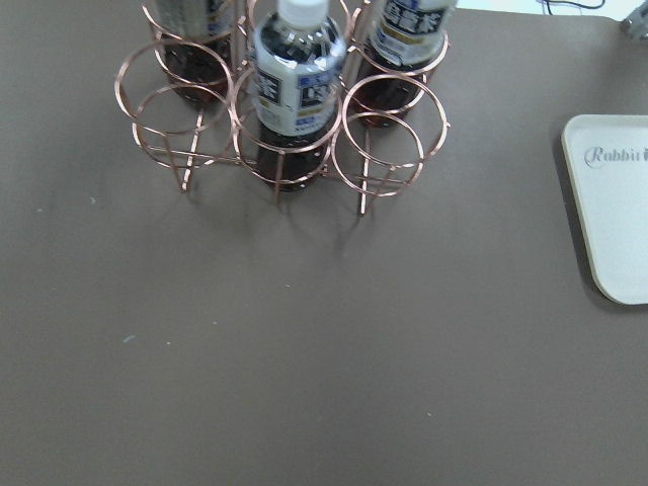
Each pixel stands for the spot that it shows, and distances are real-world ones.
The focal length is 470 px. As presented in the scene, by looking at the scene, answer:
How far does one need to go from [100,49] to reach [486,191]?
43.0 centimetres

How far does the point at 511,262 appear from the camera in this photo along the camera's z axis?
484 millimetres

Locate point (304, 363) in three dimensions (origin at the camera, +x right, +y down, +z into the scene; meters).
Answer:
(-0.018, 0.107, 0.426)

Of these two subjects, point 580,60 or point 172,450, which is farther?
point 580,60

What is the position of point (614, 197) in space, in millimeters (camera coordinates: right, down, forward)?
(321, -53, 522)

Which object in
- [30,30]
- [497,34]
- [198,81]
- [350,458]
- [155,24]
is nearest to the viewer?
[155,24]

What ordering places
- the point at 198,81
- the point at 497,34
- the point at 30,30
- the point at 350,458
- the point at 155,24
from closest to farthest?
the point at 155,24, the point at 350,458, the point at 198,81, the point at 30,30, the point at 497,34

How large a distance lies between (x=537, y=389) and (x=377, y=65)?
337mm

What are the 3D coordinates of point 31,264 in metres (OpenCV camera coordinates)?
(-0.260, 0.017, 0.417)

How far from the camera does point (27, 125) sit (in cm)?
45.2

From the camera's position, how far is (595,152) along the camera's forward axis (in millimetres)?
535

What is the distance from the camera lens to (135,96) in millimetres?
477

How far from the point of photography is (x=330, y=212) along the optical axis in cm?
47.2

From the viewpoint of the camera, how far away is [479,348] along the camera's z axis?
0.453 meters

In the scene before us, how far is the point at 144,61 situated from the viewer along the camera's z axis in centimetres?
49.0

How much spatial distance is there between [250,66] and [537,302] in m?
0.353

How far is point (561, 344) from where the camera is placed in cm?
46.6

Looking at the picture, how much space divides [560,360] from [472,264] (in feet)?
0.411

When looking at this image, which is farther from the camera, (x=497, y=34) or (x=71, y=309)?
(x=497, y=34)

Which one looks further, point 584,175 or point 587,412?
point 584,175

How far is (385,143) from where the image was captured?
502 mm

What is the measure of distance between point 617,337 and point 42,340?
54.3 cm

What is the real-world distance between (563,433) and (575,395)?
0.039 meters
